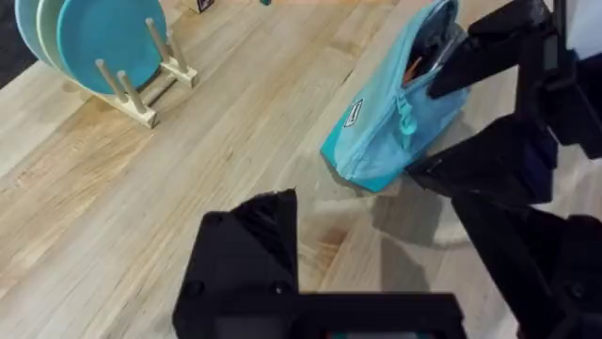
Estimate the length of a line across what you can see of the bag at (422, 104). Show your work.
Physical span ≈ 9.2 cm
Endpoints: (375, 71), (448, 123)
Apparent span = sqrt((448 - 375)^2 + (123 - 71)^2) = 90 px
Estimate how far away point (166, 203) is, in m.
0.337
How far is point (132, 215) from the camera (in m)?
0.330
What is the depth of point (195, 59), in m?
0.416
